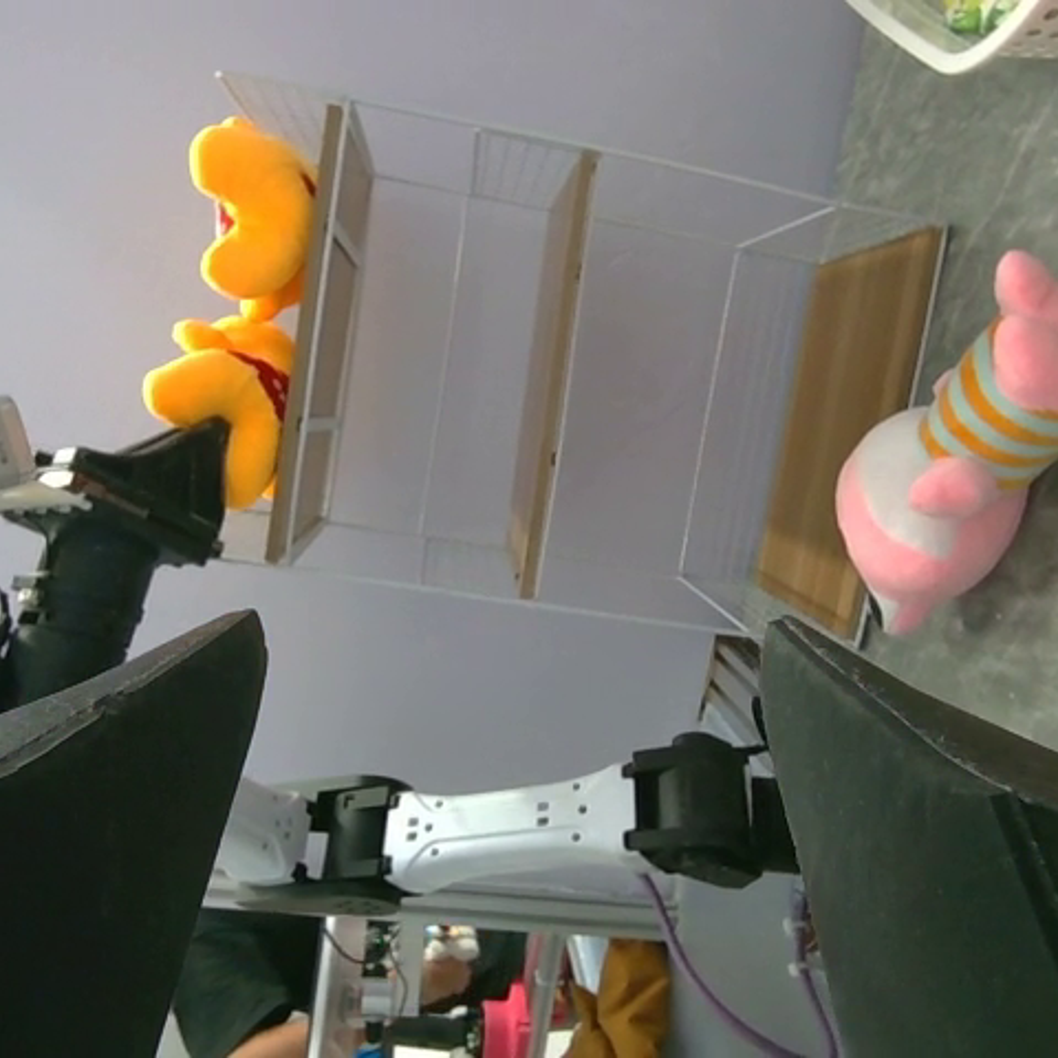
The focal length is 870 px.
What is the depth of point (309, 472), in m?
0.62
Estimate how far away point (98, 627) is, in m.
0.45
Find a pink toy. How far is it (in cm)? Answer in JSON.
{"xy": [929, 501], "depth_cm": 42.8}
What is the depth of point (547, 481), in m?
0.58
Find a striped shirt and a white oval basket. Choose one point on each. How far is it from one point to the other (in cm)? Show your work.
Striped shirt: at (973, 419), depth ~ 41.2 cm
White oval basket: at (957, 54), depth ~ 44.7 cm
Difference in the image plane ~ 19.6 cm
Depth difference = 44.7 - 41.2 = 3.5 cm
Distance = sqrt(difference in the image plane**2 + depth difference**2) = sqrt(19.6**2 + 3.5**2) = 19.9 cm
